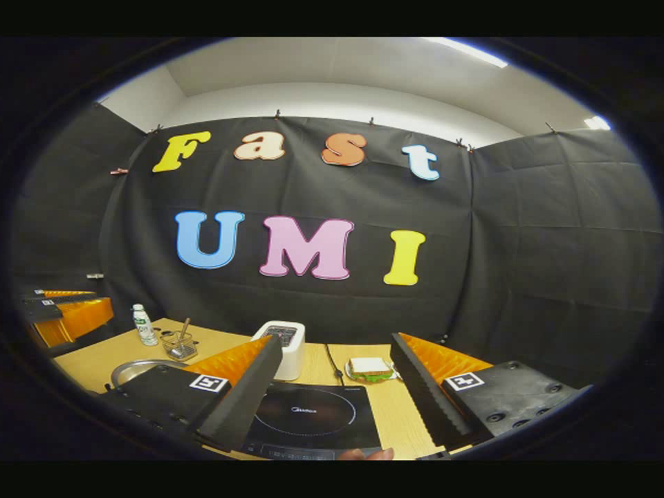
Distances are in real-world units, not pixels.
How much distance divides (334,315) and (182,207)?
909 millimetres

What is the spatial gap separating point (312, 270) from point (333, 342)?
369mm

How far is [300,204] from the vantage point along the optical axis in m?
0.845

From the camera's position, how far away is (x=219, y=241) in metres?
0.842

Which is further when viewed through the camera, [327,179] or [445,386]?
[327,179]

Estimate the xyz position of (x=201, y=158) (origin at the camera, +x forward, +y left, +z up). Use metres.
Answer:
(0.778, 0.651, 0.539)

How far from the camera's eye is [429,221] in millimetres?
863

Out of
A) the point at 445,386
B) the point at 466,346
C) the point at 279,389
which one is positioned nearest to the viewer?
the point at 445,386

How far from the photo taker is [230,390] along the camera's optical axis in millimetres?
64

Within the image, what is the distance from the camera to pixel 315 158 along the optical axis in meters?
0.853

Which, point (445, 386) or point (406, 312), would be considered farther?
point (406, 312)

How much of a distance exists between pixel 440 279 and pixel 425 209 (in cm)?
36.8

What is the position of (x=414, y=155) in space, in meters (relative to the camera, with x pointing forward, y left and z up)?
(0.868, -0.400, 0.531)

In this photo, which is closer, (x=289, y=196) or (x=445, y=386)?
(x=445, y=386)

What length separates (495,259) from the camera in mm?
736

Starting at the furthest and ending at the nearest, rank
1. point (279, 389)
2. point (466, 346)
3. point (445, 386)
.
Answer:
point (466, 346)
point (279, 389)
point (445, 386)

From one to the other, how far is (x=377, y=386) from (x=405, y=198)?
0.824 metres

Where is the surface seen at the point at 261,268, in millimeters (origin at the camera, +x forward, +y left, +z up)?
(828, 293, -88)

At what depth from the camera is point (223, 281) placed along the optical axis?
818mm

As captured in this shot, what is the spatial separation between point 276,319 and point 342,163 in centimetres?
81.8

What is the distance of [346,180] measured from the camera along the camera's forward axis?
85.3 centimetres

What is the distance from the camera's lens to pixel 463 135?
0.892 metres

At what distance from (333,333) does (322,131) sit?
1.062 m
